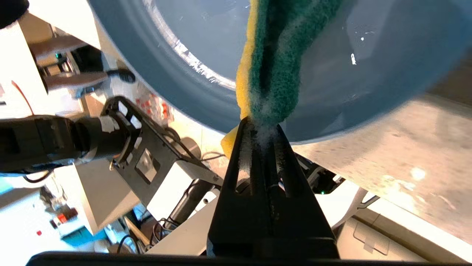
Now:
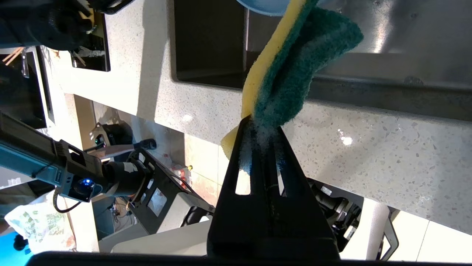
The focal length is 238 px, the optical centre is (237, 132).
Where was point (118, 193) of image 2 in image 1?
[99, 156]
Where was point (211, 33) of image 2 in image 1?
out of view
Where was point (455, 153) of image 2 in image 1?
out of view
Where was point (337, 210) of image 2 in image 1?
hidden
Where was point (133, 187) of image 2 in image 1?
[116, 147]
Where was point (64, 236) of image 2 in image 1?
hidden
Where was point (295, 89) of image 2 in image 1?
on the gripper
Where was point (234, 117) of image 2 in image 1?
hidden
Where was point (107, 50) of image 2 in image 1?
out of view
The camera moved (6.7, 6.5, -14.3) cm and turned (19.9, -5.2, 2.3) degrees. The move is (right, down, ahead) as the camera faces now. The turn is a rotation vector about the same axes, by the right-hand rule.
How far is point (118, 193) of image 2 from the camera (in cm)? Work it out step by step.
Same point in image 1: (99, 156)
Lens distortion: small
Without the rotation = (99, 156) rotated by (-19.9, 5.2, -2.3) degrees = (117, 248)
Parallax in y = 248 − 193 = 55 px
Pixels from centre = 248 − 132 = 116 px
Depth = (focal length × move down − pixels from centre × move ahead) / parallax = (238 × 6.5 − 116 × (-14.3)) / 55 = (1547 − (-1658.8)) / 55 = 3205.8 / 55 = 58.3 cm
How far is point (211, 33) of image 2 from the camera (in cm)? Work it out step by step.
Same point in image 1: out of view, so can't triangulate
Depth by eye ≈ 51.0 cm
